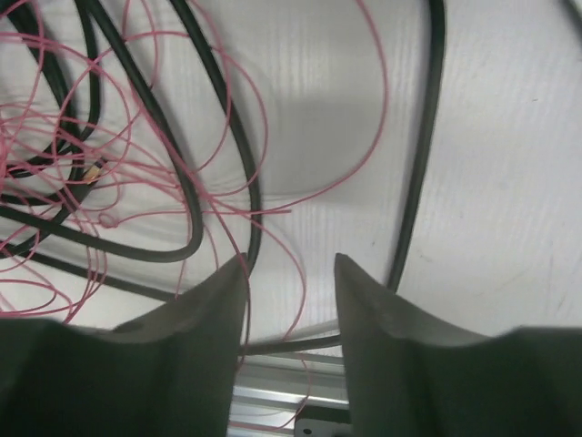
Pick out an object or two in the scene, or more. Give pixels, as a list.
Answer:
- black cable [420, 137]

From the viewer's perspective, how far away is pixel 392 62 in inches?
6.17

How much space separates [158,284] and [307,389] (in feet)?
0.424

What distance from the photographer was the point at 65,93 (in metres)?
0.181

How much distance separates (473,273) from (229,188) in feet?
0.464

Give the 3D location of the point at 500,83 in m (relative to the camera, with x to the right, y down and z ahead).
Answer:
(0.091, -0.061, 0.154)

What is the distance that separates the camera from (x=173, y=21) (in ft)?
0.529

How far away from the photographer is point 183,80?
0.172 meters

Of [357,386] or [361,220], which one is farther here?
[361,220]

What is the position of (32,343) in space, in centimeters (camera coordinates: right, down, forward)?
(-2.5, 1.2, 3.4)

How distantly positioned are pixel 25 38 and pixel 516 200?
25.4cm

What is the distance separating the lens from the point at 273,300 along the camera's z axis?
220 mm

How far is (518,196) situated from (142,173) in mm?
196

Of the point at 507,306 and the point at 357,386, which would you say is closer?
the point at 357,386

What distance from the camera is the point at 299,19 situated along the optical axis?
155 millimetres

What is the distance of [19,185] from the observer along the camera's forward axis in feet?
0.690

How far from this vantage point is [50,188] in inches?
8.25

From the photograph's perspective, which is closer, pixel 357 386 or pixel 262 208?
pixel 357 386
